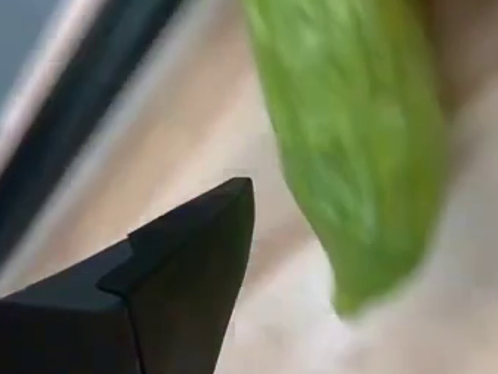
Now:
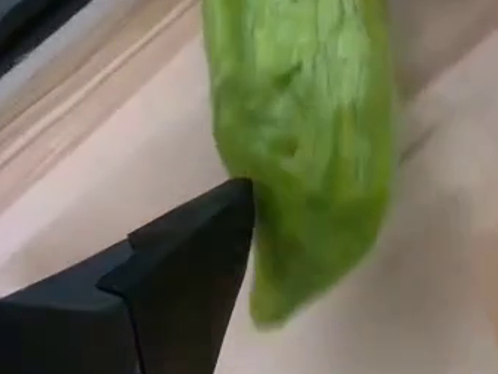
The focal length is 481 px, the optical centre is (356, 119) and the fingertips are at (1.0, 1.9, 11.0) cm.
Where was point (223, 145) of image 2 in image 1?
[294, 192]
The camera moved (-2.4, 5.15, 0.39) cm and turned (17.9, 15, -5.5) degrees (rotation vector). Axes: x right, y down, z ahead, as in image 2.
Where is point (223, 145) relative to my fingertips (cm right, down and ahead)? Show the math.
In image 1: (294, 192)
Lens distortion: small
With the camera's turn undone = (294, 192) rotated by (-17.9, -15, 5.5) degrees = (126, 358)
Disparity in y = 358 - 145 = 213 px
Pixels from centre = 358 - 119 = 239 px
Depth = (focal length · move down - pixels from centre · move ahead) / disparity = (481 · 5.15 - 239 · 0.39) / 213 = (2477.15 - 93.21) / 213 = 2383.94 / 213 = 11.2 cm
Right of the camera = (x - centre x) · depth / focal length = (223 - 356) · 11.2 / 481 = -3.1 cm
Down from the camera = (y - centre y) · depth / focal length = (145 - 119) · 11.2 / 481 = 0.6 cm
From the fingertips = (right, down, depth) - fingertips = (-3.1, 0.6, 11.2) - (1.0, 1.9, 11.0) = (-4.1, -1.3, 0.2) cm
If I closed now, would that point be between the fingertips? maybe
